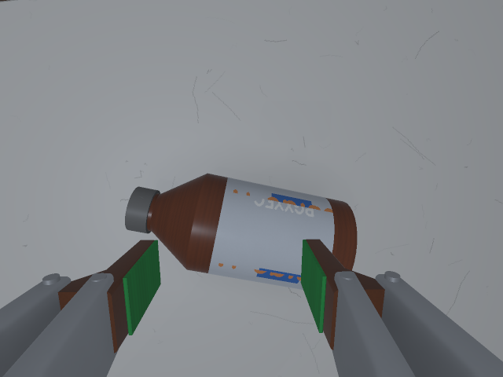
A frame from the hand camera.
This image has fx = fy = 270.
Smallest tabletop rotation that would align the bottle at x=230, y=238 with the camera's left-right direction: 12°
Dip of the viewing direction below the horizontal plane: 84°
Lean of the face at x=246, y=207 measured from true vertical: 56°
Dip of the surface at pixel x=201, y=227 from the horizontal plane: 5°
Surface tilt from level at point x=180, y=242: 40°
